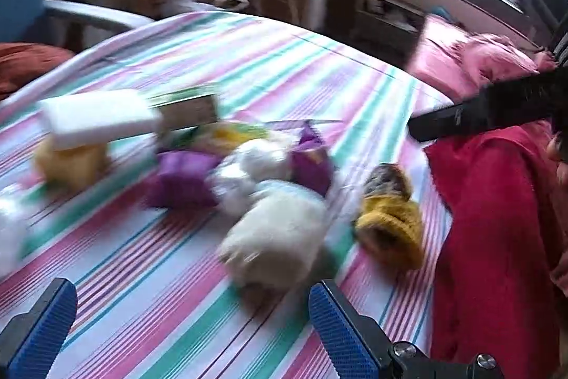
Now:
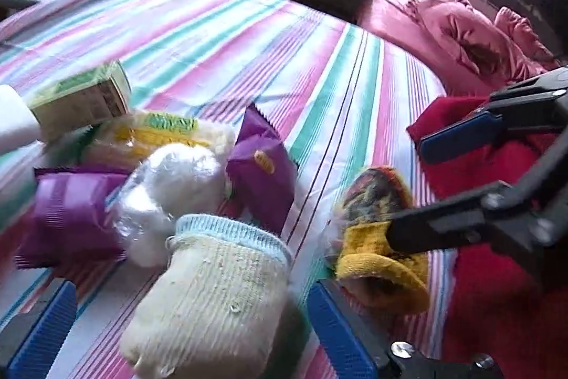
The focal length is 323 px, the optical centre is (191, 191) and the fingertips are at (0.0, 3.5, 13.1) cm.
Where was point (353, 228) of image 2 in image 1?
[368, 198]
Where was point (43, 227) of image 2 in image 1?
[167, 182]
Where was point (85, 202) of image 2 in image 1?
[195, 171]
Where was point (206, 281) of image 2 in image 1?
[276, 212]
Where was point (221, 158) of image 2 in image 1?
[287, 153]
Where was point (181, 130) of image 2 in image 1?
[260, 133]
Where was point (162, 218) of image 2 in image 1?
[247, 183]
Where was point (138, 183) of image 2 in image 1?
[232, 162]
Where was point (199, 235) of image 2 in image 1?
[272, 190]
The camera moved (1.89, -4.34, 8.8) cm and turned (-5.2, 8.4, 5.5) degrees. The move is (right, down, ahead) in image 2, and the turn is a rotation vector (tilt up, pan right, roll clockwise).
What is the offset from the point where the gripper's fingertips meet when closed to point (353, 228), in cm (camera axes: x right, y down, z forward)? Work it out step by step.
In image 1: (368, 198)
Lens distortion: noticeable, but triangulation still works here
Without the rotation = (368, 198) rotated by (5.2, -8.4, -5.5) degrees = (310, 155)
Shift in y = 155 - 228 = -73 px
Pixels from centre = 155 - 191 = -36 px
Depth = (focal length * move down - pixels from centre * move ahead) / shift = (323 * (-4.34) - (-36) * 8.8) / (-73) = (-1401.82 - (-316.8)) / (-73) = -1085.02 / (-73) = 14.9 cm
Right of the camera ~ 8.3 cm
Down from the camera ~ 1.9 cm
Offset = (right, down, depth) - fingertips = (8.3, 1.9, 14.9) - (0.0, 3.5, 13.1) = (8.3, -1.6, 1.8) cm
Between the fingers? no
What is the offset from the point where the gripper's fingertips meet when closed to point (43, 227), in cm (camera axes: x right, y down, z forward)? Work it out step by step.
In image 1: (167, 182)
Lens distortion: too large to triangulate
Estimated depth ~ 14.9 cm
Right of the camera ~ -7.4 cm
Down from the camera ~ 1.8 cm
Offset = (right, down, depth) - fingertips = (-7.4, 1.8, 14.9) - (0.0, 3.5, 13.1) = (-7.4, -1.7, 1.8) cm
Between the fingers? no
